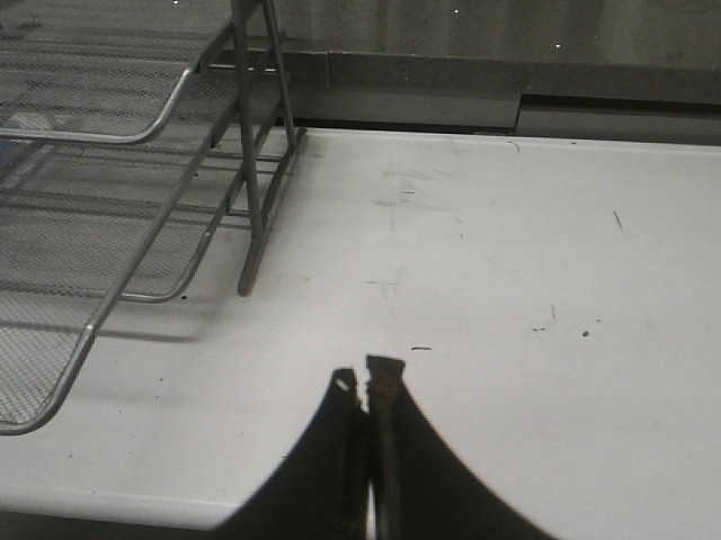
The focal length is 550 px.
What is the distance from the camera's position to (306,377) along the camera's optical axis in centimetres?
40.0

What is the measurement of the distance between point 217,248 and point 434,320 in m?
0.209

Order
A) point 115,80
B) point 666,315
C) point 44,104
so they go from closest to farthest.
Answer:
point 44,104
point 115,80
point 666,315

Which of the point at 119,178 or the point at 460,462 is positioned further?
the point at 119,178

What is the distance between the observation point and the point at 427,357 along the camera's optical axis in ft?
1.359

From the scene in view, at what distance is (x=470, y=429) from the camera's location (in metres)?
0.368

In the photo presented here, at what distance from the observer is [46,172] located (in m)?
0.586

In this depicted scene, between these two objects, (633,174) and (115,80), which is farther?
(633,174)

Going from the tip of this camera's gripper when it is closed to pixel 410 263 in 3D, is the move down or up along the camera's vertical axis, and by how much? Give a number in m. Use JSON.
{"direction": "up", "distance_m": 0.026}

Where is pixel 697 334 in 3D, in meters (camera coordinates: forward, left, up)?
(0.432, -0.263, -0.060)

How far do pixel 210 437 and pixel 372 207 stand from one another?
0.280 metres

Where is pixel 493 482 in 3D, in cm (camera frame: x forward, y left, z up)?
(34.1, -8.3, -13.7)

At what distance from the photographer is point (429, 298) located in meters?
0.461

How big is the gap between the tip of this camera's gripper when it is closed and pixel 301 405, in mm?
277

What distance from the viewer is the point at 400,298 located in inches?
18.13

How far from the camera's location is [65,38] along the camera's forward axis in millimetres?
475

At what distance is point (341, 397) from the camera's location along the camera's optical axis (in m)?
0.097

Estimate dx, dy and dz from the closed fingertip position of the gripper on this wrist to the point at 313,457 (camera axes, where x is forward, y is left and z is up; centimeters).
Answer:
(-3.8, 0.9, 0.4)

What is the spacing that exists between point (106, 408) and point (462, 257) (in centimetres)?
31.0

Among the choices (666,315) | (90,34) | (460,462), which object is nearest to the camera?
(460,462)

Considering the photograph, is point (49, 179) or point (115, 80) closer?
point (115, 80)

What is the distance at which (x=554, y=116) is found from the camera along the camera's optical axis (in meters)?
0.648

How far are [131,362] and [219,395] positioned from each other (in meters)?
0.075

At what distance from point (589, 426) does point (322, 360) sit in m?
0.187

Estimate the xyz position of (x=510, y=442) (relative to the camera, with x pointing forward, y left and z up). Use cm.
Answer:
(36.0, -9.9, -12.0)

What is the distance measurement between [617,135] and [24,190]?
0.648 m

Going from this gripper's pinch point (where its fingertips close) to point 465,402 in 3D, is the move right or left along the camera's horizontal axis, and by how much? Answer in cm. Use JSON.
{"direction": "right", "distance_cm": 7.2}
